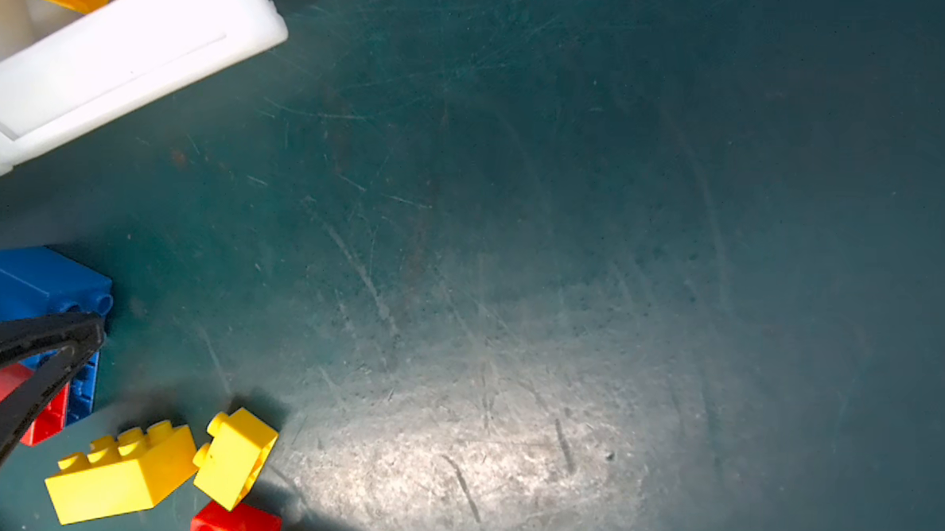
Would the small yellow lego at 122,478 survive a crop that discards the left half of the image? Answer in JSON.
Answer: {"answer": "no"}
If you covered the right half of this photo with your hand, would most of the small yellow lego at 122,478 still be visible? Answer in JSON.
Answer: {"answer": "yes"}
